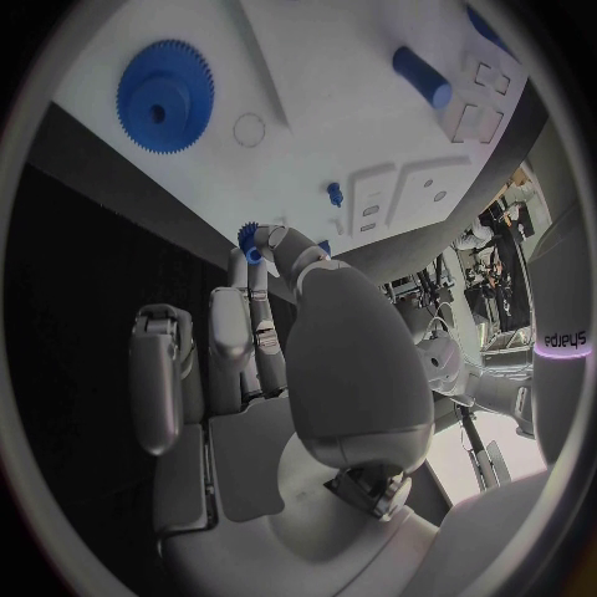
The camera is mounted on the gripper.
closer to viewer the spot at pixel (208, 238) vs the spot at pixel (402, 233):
spot at pixel (208, 238)
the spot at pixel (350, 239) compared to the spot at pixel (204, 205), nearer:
spot at pixel (204, 205)
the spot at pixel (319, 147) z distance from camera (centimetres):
12.0
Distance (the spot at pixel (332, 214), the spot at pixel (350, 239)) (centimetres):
7.8
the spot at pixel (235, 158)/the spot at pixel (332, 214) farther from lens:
spot at pixel (332, 214)
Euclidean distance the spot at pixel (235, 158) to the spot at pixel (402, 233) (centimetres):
30.9
